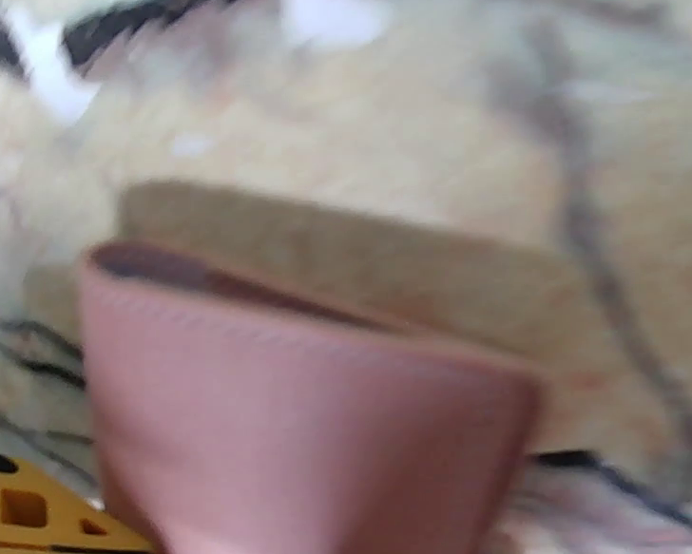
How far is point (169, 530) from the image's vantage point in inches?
4.26

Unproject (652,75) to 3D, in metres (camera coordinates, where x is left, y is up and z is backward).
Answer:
(-0.040, 0.026, -0.073)

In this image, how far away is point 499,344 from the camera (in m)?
0.093

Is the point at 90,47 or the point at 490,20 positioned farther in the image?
the point at 90,47

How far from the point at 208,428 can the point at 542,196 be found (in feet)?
0.198

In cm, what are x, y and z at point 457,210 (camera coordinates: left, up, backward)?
(-1.6, 0.9, -8.8)

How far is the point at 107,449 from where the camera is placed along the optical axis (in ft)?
0.361

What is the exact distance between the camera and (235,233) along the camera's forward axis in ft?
0.337

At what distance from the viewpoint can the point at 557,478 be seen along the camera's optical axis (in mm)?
96

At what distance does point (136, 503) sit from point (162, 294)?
0.045 metres

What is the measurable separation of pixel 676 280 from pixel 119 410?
9.1 cm

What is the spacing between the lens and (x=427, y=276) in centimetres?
9.3

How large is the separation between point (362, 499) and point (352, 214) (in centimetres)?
4.2

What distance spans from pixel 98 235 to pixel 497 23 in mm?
80

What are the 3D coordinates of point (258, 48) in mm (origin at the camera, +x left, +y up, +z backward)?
(13, 34, -91)

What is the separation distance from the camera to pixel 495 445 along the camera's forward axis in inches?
3.15

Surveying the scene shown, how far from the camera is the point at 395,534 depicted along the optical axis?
89 mm

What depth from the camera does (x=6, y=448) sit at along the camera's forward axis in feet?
0.499
